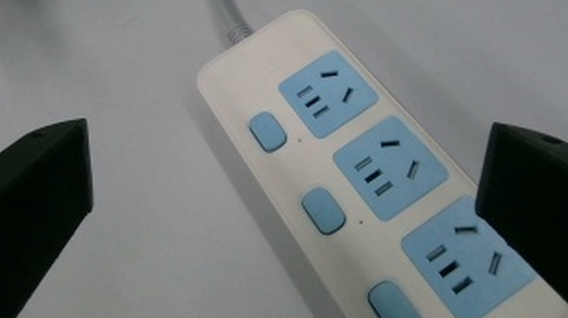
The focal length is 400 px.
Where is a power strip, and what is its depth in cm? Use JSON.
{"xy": [369, 191], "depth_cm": 16.2}
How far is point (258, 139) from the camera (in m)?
0.181
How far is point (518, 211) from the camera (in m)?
0.082
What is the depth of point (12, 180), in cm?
6.6
